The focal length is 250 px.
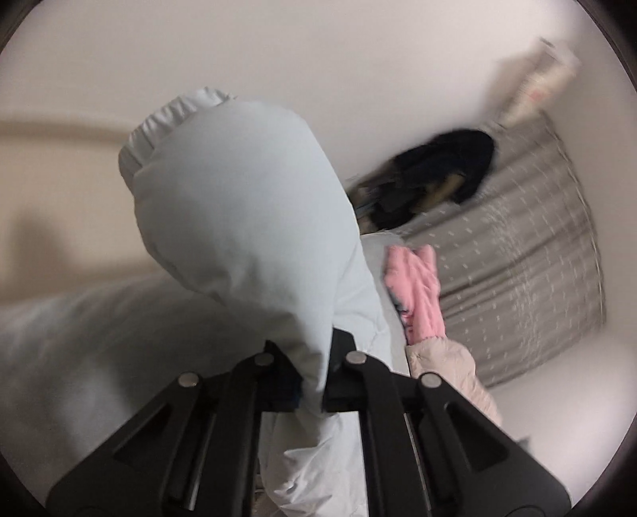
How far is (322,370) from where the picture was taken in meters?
0.07

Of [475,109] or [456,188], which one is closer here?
[475,109]

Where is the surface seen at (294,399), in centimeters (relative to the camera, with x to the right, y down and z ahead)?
(-0.5, 4.8, 6.9)

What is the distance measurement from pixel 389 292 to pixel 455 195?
1.59 m

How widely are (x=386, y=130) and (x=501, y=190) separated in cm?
137.9

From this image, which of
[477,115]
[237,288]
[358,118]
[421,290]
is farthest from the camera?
[477,115]

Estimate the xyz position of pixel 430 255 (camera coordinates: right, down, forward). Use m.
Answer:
(0.554, 0.019, 1.031)

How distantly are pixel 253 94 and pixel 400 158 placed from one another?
1.40 m

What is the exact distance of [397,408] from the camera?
55mm

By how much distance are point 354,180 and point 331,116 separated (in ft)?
3.28

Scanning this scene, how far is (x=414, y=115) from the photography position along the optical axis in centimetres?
121.3

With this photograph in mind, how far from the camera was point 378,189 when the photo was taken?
6.637 ft

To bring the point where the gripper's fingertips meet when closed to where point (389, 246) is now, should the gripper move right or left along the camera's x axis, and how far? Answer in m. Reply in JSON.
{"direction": "right", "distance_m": 0.315}

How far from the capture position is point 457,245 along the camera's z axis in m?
1.96

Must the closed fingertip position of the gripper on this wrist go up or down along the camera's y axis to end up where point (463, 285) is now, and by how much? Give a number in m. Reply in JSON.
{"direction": "down", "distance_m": 0.286}

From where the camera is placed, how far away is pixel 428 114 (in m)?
1.25

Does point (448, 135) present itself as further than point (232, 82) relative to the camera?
Yes

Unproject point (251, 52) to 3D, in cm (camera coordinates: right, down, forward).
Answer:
(-17.5, -58.5, 53.1)

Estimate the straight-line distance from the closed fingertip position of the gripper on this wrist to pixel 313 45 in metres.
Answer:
0.82

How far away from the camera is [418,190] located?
72.86 inches

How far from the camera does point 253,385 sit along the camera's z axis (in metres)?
0.07

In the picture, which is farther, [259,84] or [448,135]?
[448,135]

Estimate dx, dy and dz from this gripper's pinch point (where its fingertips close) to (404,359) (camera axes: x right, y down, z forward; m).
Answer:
(0.308, 0.322, 0.576)

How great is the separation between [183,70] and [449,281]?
238.4 centimetres

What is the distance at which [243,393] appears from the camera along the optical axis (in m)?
0.06

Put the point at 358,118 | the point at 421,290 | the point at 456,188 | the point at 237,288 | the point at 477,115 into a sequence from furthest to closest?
the point at 456,188, the point at 477,115, the point at 358,118, the point at 421,290, the point at 237,288

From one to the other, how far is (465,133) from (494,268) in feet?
4.04
